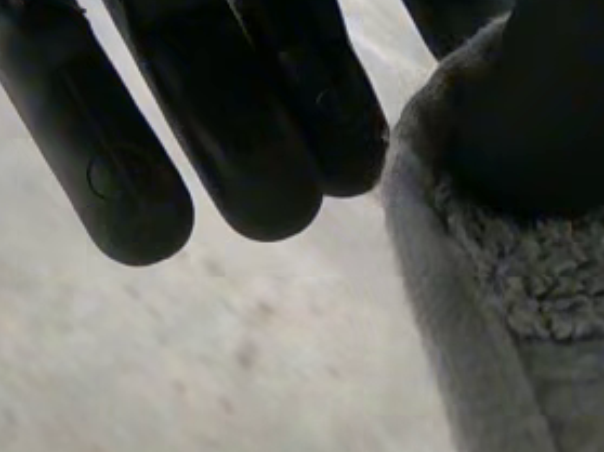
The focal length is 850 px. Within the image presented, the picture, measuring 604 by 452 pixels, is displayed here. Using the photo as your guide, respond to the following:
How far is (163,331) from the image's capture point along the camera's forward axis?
67.9 cm

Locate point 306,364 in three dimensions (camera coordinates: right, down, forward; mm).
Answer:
(4, 102, 626)

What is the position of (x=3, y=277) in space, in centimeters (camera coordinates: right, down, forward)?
(-25.8, 4.6, 75.7)

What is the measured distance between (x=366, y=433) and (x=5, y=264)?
1.214ft

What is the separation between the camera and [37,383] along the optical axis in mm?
686

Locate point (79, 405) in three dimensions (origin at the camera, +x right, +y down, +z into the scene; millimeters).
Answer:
(-170, 139, 663)

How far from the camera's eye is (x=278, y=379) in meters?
0.63

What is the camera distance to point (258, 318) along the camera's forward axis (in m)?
0.66

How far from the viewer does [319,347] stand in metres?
0.63

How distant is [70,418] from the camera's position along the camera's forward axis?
2.165 feet

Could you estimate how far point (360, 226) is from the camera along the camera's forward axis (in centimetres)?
68.0

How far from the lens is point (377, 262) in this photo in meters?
0.66

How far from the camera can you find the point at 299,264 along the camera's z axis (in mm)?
675
